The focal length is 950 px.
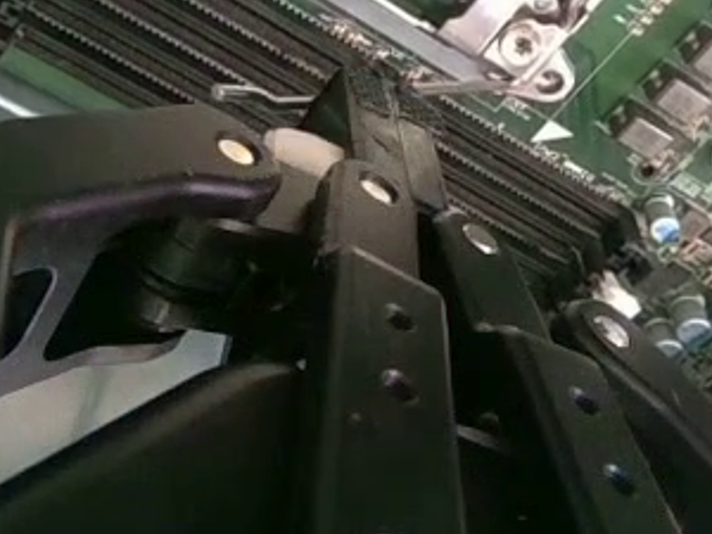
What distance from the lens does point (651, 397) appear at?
4.37 inches

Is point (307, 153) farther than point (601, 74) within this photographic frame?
No

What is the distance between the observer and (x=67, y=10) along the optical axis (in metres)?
0.180

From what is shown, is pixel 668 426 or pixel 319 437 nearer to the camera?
pixel 319 437

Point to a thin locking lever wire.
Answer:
(248, 91)

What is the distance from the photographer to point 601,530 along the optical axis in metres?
0.079

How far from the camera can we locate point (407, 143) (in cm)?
14.0

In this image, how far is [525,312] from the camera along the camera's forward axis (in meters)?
0.114

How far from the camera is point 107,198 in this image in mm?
91

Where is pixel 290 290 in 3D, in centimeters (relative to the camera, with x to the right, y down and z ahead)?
(-0.7, 0.3, 10.6)

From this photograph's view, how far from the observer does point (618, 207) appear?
8.33 inches

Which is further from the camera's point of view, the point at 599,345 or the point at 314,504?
the point at 599,345

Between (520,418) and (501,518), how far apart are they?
0.011 meters

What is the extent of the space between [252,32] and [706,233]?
11.1 cm

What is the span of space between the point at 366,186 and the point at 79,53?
0.311 ft

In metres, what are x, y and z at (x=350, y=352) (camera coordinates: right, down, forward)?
(-0.001, 0.007, 0.085)

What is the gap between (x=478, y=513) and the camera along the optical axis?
0.280ft
